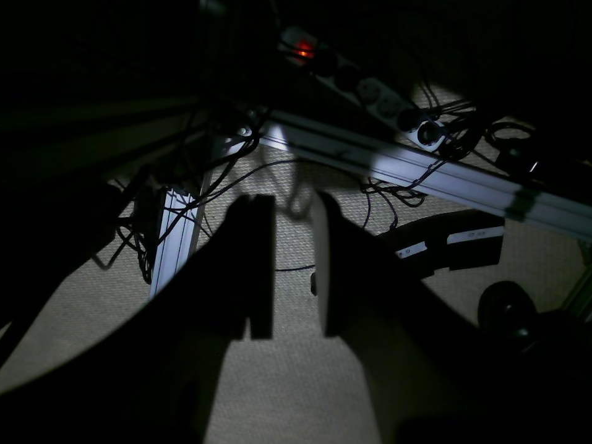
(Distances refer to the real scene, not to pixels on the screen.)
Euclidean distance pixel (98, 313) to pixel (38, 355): 14.6 cm
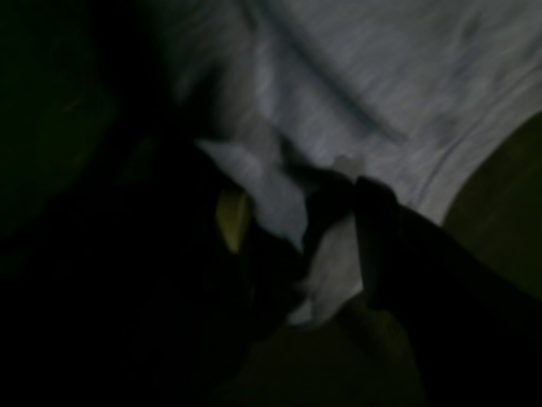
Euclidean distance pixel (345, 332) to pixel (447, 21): 15.2 cm
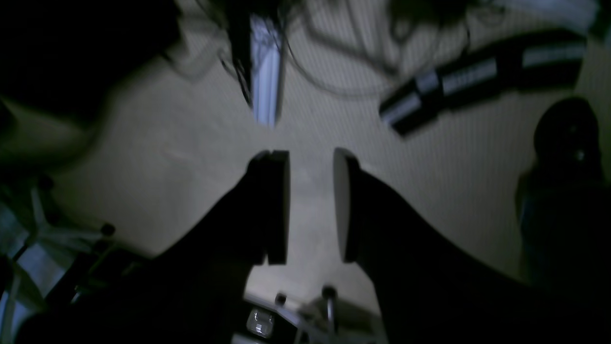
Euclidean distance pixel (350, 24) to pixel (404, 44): 4.5 cm
